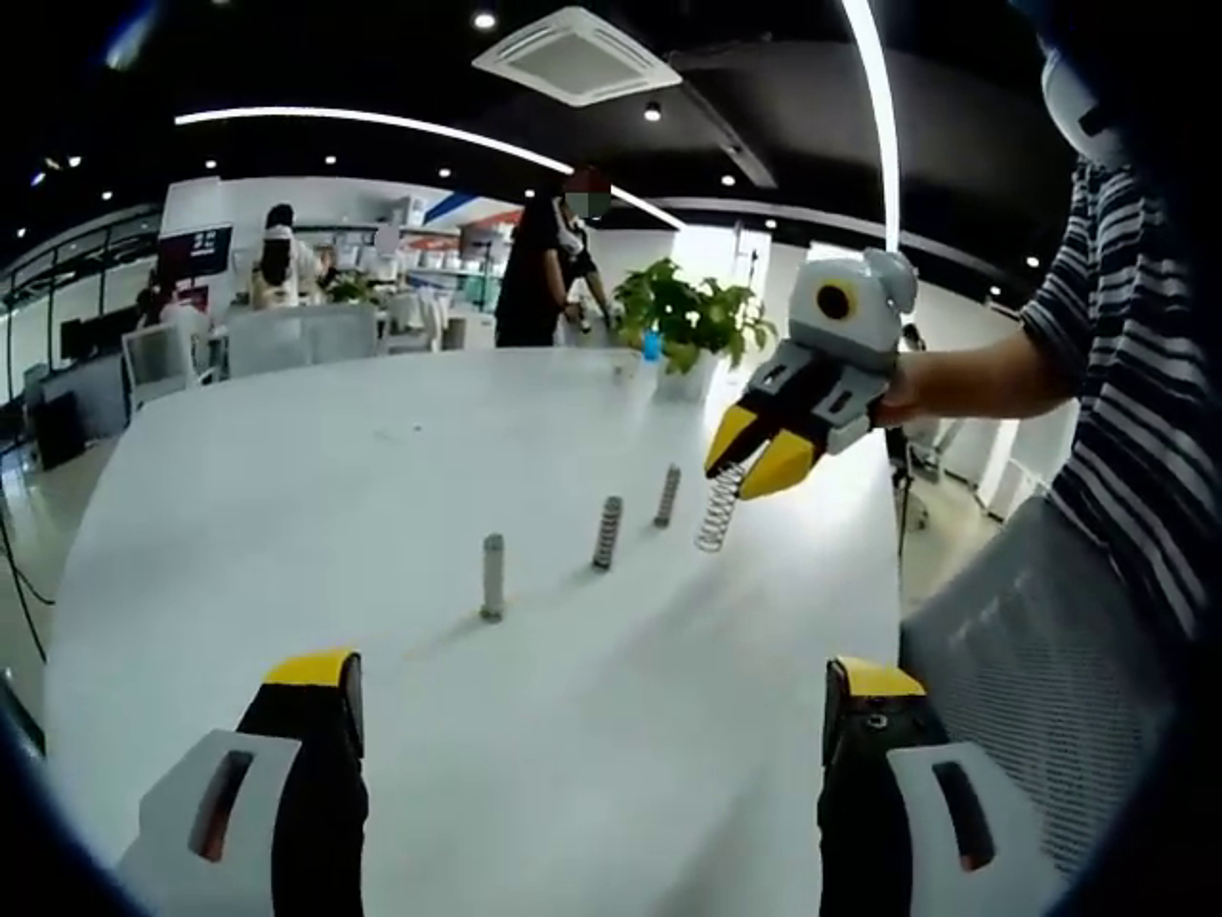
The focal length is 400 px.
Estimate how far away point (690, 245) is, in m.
5.22
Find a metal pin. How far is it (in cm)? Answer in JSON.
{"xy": [613, 511], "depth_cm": 27.7}
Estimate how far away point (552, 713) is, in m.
0.18
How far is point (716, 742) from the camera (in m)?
0.17
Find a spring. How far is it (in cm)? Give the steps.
Pixel: (722, 497)
Edges: (706, 552), (734, 464)
Apparent span = sqrt((734 - 706)^2 + (552 - 464)^2) = 92 px
Actual span ≈ 5.0 cm
Depth = focal length * actual span / apparent span = 400 * 5.0 / 92 = 21.7 cm
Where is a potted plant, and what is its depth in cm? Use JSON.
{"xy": [707, 323], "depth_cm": 84.4}
